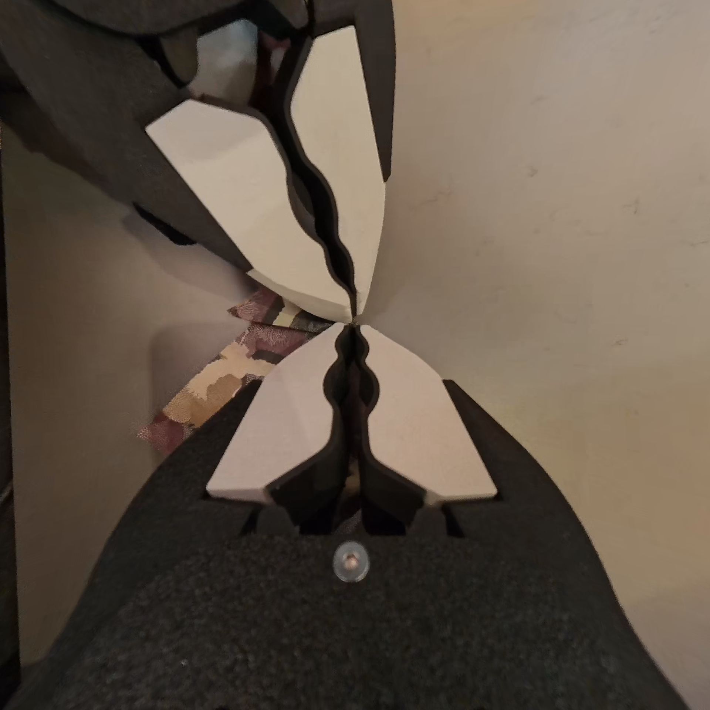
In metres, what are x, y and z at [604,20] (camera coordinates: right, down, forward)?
(0.149, -0.200, 0.178)

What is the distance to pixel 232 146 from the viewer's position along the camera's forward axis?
79 millimetres

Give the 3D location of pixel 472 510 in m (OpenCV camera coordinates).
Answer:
(0.024, 0.032, 0.061)

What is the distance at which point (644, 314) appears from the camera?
0.149 m

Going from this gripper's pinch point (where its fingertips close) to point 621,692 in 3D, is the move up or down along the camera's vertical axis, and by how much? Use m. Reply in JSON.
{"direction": "down", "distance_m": 0.053}

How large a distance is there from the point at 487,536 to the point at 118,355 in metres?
0.166

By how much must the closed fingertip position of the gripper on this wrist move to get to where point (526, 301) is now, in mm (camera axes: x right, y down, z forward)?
(87, -16, 7)

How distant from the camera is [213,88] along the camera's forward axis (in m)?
0.091

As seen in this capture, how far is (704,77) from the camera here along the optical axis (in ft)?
0.565

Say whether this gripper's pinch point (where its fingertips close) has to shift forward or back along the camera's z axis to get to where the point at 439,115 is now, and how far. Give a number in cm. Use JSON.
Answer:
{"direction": "forward", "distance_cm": 2.4}

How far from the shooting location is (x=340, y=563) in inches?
1.96

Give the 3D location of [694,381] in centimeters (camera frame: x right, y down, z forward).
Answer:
(16.3, 1.3, 14.3)

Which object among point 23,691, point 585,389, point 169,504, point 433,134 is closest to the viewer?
point 23,691

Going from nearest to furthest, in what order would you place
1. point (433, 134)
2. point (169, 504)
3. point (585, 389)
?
point (169, 504) < point (585, 389) < point (433, 134)

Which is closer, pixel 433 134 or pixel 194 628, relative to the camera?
pixel 194 628

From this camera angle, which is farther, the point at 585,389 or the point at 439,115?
the point at 439,115

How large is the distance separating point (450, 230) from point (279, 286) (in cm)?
10.0

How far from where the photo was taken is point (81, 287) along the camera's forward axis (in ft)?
0.484

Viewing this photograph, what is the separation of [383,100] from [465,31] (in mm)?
149

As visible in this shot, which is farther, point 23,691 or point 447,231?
point 447,231

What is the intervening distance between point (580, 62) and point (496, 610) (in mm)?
268

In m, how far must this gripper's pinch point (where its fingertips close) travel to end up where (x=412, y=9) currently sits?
0.202

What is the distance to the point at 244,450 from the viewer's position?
0.071 meters

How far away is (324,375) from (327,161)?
2.65 inches

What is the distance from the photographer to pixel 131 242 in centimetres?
15.2

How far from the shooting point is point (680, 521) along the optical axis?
5.23 inches

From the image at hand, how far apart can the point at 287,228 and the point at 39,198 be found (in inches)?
6.26
